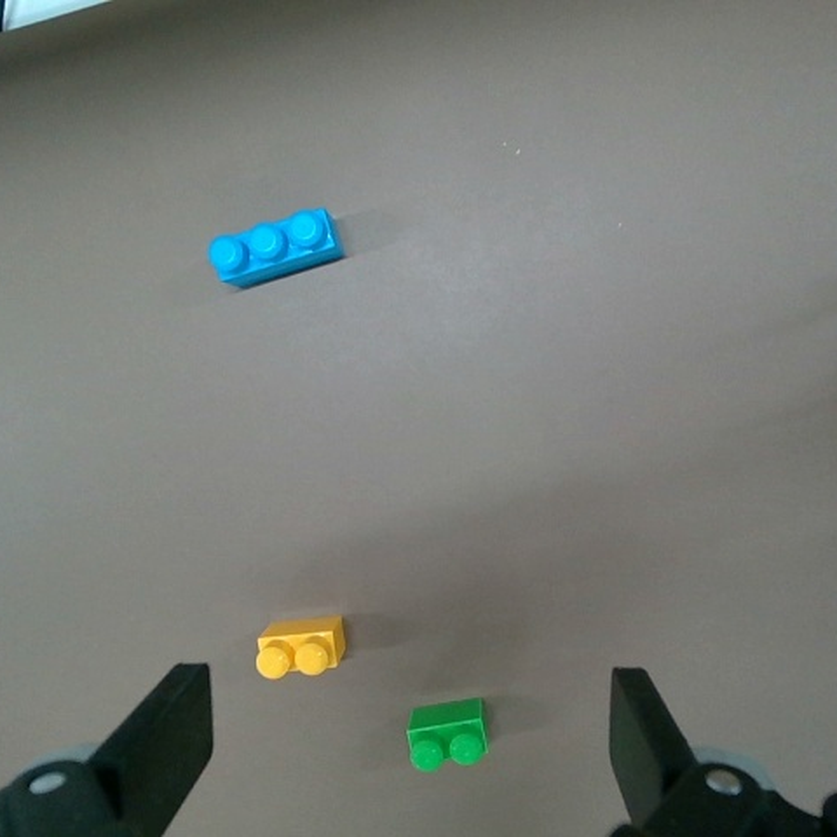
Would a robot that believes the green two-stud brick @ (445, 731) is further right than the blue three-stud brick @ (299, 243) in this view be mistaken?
No
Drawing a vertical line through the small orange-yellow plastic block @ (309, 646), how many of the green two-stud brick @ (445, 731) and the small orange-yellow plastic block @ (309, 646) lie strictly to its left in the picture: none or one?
None
